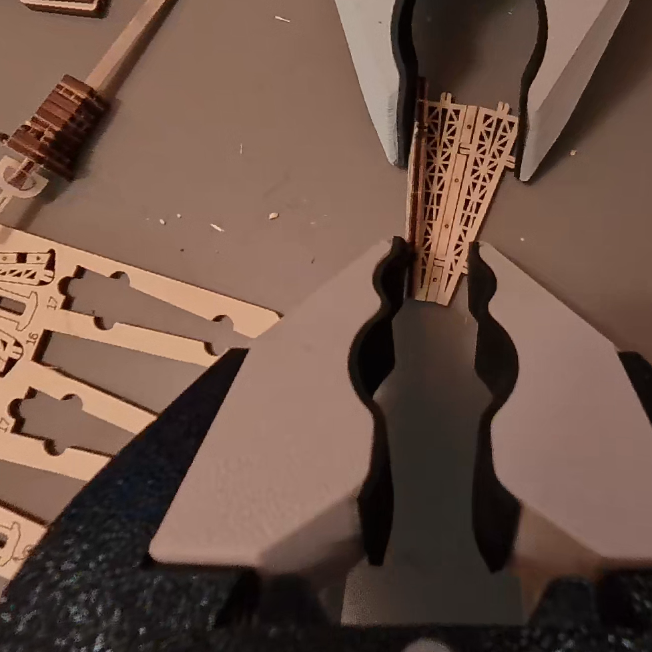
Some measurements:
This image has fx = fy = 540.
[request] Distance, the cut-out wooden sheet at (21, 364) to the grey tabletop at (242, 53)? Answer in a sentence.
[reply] They're about 11.2 centimeters apart.
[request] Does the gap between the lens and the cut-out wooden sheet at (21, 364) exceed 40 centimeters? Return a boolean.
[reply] false
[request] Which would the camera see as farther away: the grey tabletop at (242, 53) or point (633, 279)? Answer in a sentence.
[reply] The farther one is the grey tabletop at (242, 53).
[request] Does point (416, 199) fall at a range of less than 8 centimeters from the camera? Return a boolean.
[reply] false
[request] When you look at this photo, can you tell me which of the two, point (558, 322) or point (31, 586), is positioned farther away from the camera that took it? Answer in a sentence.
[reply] Point (558, 322) is the farther one.
